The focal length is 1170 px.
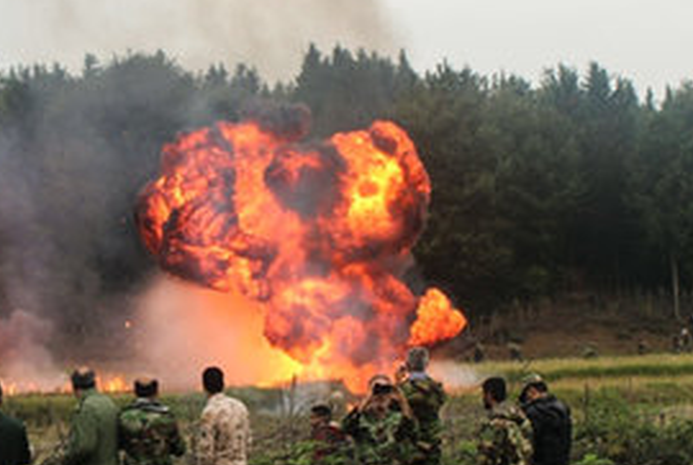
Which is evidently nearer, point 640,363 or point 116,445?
point 116,445

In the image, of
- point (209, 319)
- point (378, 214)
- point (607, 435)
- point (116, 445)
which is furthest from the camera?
point (209, 319)

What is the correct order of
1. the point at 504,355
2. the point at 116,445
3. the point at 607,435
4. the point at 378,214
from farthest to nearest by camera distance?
the point at 504,355 > the point at 378,214 > the point at 607,435 > the point at 116,445

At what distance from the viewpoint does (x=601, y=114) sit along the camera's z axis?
229ft

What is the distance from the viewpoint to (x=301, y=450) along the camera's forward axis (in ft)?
48.8

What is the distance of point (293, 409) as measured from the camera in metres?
23.8

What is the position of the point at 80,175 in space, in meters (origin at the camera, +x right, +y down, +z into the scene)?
(-11.00, -2.33, 47.44)

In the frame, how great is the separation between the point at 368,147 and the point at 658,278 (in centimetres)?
3722

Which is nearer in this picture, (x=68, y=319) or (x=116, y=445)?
(x=116, y=445)

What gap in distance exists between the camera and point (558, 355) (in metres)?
54.0

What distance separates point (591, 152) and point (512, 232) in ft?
27.0

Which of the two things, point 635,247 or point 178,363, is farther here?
point 635,247

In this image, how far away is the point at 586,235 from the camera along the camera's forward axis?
67568 mm

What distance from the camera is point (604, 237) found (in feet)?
221

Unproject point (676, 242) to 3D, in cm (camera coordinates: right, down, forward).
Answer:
(1629, 46, 6133)

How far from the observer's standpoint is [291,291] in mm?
32749

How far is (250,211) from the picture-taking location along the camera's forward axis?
108 feet

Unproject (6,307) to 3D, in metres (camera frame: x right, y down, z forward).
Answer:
(-12.89, 2.86, 43.19)

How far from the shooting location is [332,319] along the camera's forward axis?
32527mm

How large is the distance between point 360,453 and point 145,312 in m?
32.4

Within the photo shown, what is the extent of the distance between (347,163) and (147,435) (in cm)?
2084

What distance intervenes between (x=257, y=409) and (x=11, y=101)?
36.6m

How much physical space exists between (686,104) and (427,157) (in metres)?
14.0
